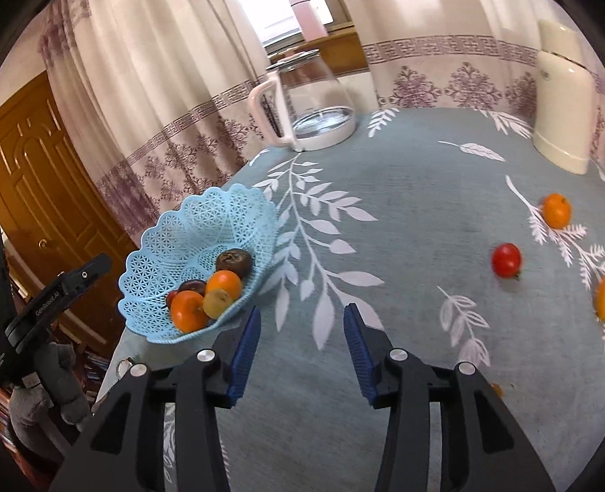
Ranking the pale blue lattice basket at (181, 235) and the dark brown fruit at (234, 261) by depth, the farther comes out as the pale blue lattice basket.
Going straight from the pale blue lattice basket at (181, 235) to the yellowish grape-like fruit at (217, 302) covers 17.5 cm.
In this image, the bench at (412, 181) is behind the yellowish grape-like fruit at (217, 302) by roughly 8.5 cm.
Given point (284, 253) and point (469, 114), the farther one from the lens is point (469, 114).
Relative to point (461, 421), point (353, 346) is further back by 5.1 cm.
